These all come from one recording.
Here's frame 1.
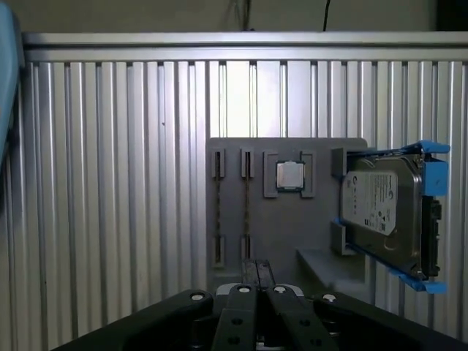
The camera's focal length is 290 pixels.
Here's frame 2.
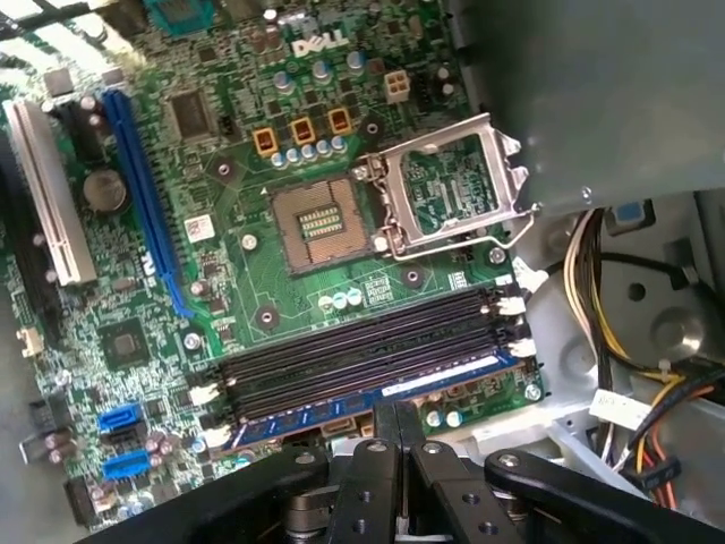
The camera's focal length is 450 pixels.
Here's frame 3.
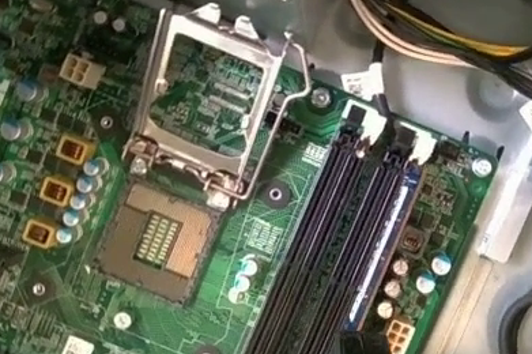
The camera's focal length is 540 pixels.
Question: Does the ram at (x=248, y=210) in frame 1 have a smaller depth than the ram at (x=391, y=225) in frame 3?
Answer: no

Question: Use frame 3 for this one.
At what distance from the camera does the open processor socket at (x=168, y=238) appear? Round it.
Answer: about 0.22 metres

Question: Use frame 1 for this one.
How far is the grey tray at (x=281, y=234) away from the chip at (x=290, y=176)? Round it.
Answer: about 0.08 metres

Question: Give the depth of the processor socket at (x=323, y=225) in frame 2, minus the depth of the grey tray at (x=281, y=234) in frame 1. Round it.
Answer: -0.15 metres

